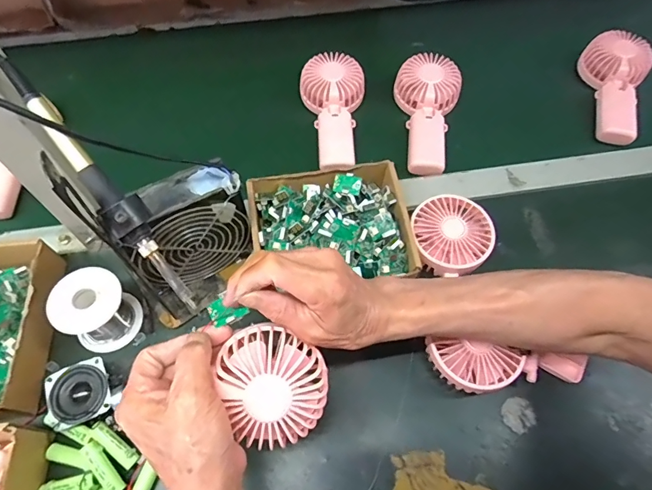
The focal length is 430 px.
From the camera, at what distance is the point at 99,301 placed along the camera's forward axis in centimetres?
39.8

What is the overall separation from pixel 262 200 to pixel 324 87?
20.1 cm

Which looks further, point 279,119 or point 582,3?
point 582,3

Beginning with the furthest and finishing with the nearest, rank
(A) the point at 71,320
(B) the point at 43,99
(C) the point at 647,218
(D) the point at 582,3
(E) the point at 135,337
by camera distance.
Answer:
(D) the point at 582,3 > (C) the point at 647,218 > (E) the point at 135,337 > (A) the point at 71,320 > (B) the point at 43,99

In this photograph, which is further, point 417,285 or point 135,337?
point 135,337

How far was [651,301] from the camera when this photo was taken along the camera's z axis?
0.327 metres

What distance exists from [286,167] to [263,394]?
13.50 inches

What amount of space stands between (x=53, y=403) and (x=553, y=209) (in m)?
0.555

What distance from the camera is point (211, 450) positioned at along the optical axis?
265 millimetres

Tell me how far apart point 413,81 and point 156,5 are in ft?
1.386

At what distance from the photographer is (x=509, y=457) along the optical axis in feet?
1.286

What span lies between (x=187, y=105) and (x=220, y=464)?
44.3cm

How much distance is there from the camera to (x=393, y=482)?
14.94 inches

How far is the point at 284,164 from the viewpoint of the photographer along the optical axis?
573 millimetres

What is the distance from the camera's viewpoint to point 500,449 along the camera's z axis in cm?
39.5

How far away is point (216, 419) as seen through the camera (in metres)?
0.274

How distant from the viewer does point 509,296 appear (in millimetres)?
351

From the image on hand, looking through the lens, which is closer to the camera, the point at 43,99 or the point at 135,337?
the point at 43,99

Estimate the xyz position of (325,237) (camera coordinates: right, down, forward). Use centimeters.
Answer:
(-0.1, -0.8, 44.3)

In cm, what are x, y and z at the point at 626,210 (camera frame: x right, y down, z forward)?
(35.3, -4.0, 50.3)

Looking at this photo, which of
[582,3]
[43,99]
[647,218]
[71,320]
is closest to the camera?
[43,99]

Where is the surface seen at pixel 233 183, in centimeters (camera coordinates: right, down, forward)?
(-8.1, -5.4, 37.8)

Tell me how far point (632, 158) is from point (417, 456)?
46.9 centimetres
